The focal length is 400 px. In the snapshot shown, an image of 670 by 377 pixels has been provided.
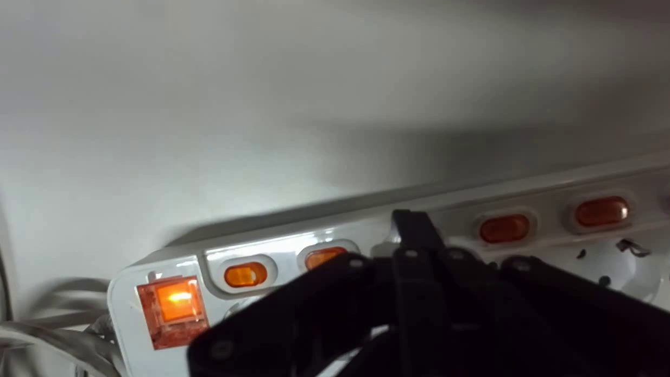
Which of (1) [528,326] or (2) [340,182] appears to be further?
(2) [340,182]

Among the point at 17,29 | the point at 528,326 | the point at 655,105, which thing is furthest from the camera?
the point at 17,29

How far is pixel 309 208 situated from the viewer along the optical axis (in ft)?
0.72

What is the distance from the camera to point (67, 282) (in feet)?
0.80

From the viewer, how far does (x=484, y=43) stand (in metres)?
0.20

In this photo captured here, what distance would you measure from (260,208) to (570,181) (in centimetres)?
15.5

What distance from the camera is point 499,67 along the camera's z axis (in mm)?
200

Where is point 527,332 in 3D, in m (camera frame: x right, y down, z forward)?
(0.041, 0.031, 0.085)

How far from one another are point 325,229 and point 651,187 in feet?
0.48

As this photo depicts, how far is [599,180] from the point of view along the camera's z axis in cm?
17.6

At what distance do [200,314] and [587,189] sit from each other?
192 mm

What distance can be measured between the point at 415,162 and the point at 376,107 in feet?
0.12

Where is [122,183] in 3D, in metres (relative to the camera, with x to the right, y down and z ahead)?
(-0.122, -0.003, 0.230)

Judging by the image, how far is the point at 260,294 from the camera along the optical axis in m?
0.20

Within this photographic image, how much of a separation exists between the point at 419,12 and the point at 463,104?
5.1 centimetres

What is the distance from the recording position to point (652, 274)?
0.18 meters

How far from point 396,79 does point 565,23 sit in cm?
8.5

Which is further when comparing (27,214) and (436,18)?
(27,214)

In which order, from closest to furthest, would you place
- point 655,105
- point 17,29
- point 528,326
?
point 528,326, point 655,105, point 17,29

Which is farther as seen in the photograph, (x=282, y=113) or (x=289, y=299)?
(x=282, y=113)

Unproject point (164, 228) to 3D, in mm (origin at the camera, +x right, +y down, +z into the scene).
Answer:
(-98, 23, 231)

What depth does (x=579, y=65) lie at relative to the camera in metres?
0.20

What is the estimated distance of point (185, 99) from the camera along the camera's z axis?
220mm
